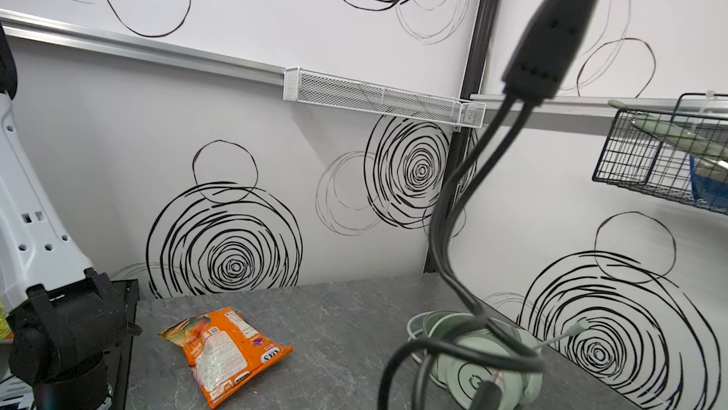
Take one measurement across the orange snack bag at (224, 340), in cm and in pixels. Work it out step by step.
Real size ~ 11.4 cm
Edges: (205, 314), (251, 378)
Size in the image = sqrt((251 - 205)**2 + (378 - 314)**2) = 79 px
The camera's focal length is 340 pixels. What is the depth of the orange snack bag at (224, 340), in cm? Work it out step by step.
Distance = focal length * real size / size in the image = 340 * 11.4 / 79 = 49.1 cm
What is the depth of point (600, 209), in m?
0.638
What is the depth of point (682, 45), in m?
0.521
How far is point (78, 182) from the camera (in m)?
0.579
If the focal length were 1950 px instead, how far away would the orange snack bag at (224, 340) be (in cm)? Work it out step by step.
Distance = focal length * real size / size in the image = 1950 * 11.4 / 79 = 281.4 cm
